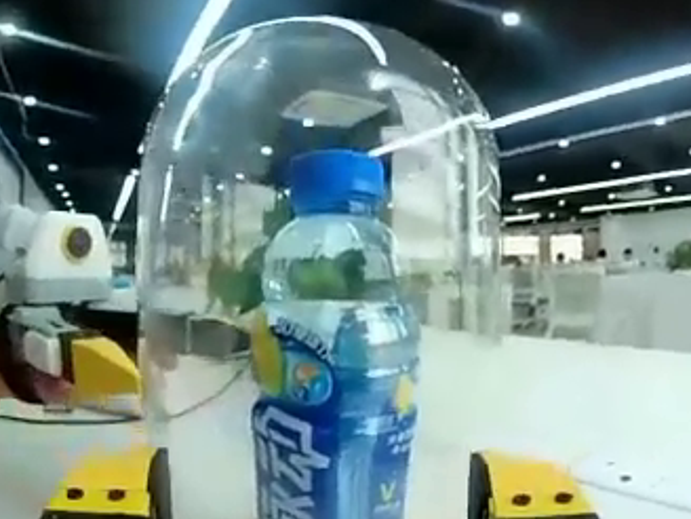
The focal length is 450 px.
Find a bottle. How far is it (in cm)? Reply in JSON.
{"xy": [333, 332], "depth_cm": 15.2}
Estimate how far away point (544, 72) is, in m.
3.369
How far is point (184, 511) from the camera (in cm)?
26.8
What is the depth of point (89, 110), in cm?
421.5
